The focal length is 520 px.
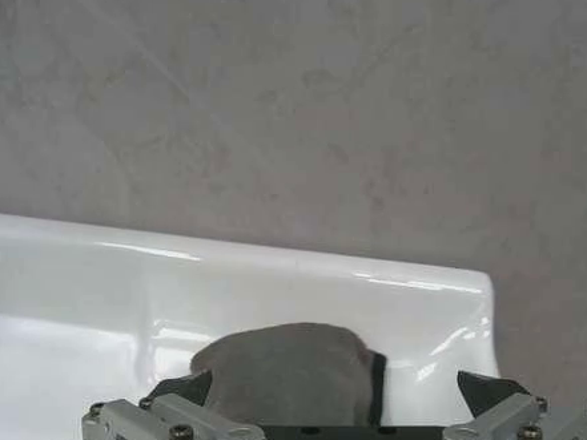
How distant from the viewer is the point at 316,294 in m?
0.314

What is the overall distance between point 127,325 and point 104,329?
18 millimetres

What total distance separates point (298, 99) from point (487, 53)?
0.098 meters

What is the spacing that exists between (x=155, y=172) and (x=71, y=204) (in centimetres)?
6.4

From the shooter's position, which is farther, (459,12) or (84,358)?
(84,358)

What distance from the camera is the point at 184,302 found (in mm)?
320

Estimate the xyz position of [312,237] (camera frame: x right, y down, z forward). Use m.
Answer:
(0.012, 0.011, 0.326)

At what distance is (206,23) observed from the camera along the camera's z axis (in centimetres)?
26.9

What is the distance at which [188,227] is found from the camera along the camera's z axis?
0.334 metres

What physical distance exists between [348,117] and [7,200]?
225mm

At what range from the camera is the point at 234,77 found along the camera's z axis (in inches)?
11.07

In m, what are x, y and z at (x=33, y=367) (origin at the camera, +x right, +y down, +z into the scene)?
(-0.160, 0.092, 0.318)

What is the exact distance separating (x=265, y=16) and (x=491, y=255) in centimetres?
19.1

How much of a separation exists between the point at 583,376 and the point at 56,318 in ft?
1.213

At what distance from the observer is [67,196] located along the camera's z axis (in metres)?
0.333

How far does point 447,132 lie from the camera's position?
28.1 cm

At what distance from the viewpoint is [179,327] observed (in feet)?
1.045

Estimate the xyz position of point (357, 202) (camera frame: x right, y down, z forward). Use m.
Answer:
(0.038, -0.010, 0.310)

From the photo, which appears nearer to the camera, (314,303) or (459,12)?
(459,12)

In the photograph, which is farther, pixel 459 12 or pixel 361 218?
pixel 361 218

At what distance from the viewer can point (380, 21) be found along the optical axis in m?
0.258
